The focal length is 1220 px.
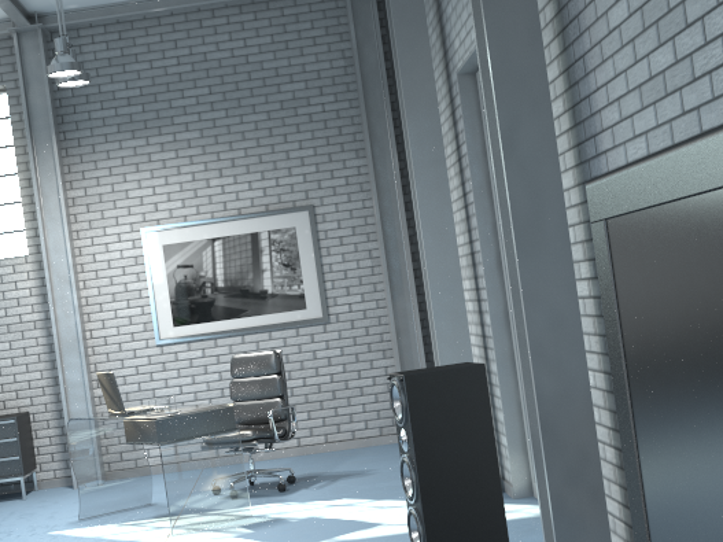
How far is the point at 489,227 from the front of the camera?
716 centimetres

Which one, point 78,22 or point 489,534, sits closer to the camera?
point 489,534

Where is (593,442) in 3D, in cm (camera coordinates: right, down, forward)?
(84, 63, 454)

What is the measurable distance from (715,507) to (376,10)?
8985 mm

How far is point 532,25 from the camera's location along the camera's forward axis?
4.57 metres

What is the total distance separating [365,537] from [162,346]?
424 centimetres

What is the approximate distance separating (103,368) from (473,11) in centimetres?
637

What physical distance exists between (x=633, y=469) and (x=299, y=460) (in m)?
8.29

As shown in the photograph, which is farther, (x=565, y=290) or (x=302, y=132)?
(x=302, y=132)

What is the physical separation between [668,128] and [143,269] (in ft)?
23.8

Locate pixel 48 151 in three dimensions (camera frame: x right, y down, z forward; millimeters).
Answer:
(-2633, -1009, 10082)

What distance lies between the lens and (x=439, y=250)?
734 centimetres

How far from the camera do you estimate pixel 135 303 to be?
10307 mm

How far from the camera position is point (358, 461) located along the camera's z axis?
9.52 meters

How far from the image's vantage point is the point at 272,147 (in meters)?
10.4

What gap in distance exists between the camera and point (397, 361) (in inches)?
399

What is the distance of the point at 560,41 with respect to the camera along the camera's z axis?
186 inches

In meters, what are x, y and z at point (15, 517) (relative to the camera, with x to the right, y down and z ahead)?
(-2.54, 1.82, 8.72)

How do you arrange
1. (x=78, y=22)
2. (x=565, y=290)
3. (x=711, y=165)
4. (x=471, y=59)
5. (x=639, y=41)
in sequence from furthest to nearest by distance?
(x=78, y=22)
(x=471, y=59)
(x=565, y=290)
(x=639, y=41)
(x=711, y=165)

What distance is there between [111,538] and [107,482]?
3.31 ft

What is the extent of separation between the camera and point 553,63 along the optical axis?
4870 mm

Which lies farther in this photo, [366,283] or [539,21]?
[366,283]

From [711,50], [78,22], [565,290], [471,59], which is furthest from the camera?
[78,22]
